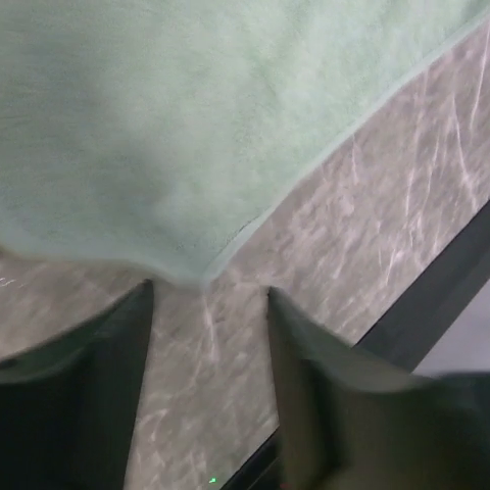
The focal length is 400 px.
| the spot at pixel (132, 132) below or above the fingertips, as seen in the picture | Above. |
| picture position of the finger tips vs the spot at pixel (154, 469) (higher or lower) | Higher. |
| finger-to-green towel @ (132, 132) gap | 86 mm. |
